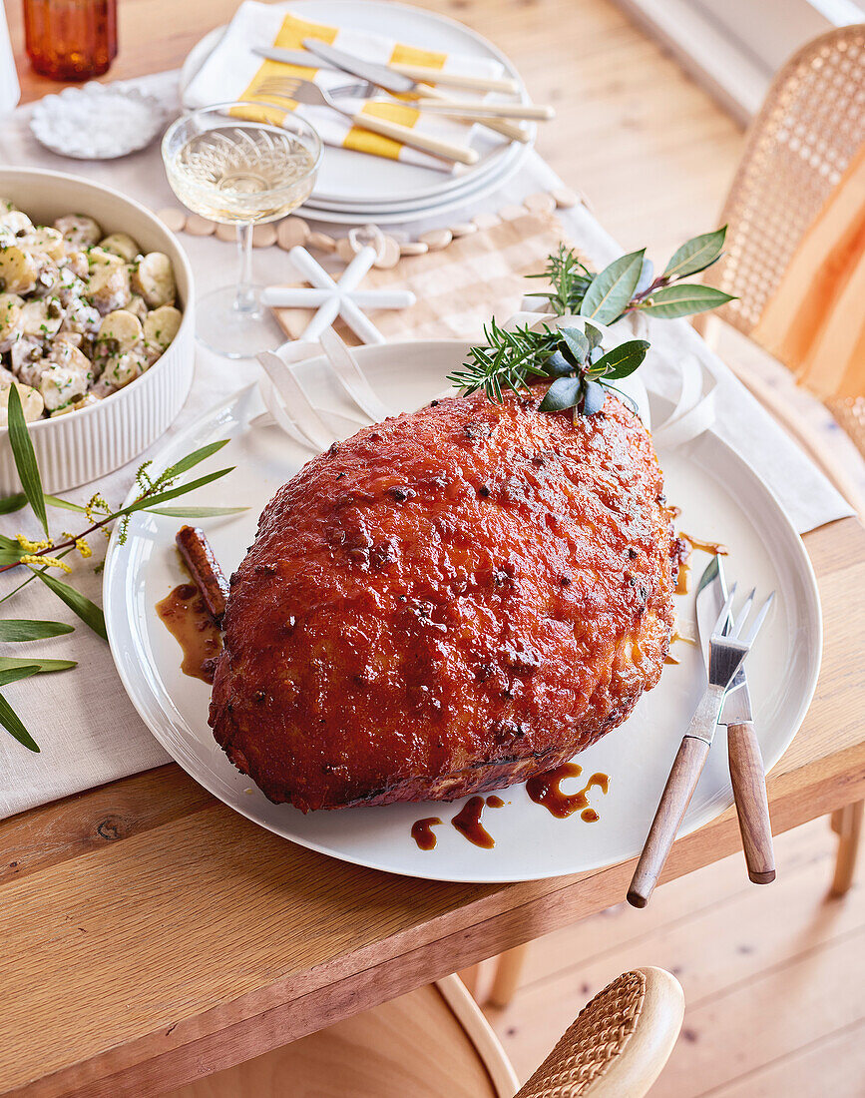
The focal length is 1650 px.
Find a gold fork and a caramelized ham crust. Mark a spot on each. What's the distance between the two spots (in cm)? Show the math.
Gold fork: pixel (363, 121), depth ≈ 121.9 cm
Caramelized ham crust: pixel (448, 604), depth ≈ 80.5 cm
Difference in the image plane ≈ 34.7 cm
Depth difference = 121.9 − 80.5 = 41.4 cm
Total distance = √(difference in the image plane² + depth difference²) = √(34.7² + 41.4²) = 54.0 cm
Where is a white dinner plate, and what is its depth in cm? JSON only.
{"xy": [621, 753], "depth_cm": 88.2}
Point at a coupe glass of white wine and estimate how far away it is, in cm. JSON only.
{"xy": [241, 199], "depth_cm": 105.4}
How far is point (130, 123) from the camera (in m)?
1.234
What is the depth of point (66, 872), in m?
0.837
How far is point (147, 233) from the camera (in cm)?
105.6
